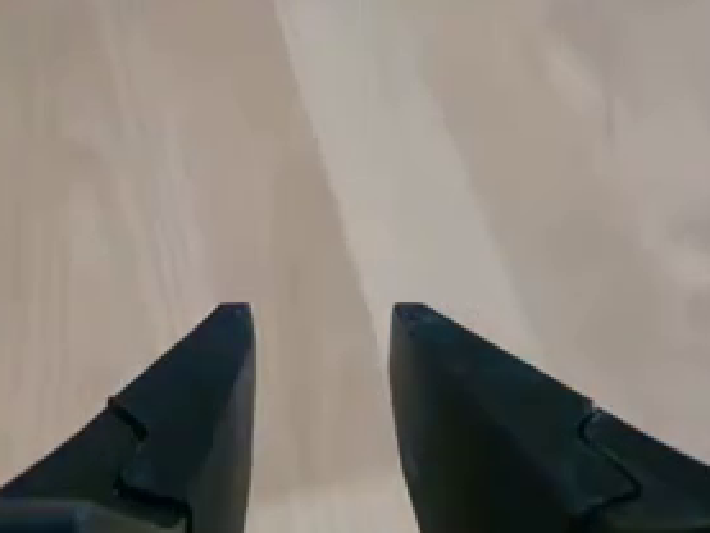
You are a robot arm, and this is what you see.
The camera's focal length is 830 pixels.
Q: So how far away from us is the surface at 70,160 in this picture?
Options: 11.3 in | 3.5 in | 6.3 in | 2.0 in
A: 11.3 in
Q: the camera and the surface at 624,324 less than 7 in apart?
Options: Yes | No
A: No
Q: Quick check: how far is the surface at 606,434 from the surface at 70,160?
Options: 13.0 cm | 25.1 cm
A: 25.1 cm
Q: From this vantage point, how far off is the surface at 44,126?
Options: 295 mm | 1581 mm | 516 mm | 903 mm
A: 295 mm
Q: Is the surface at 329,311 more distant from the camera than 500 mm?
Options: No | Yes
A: No
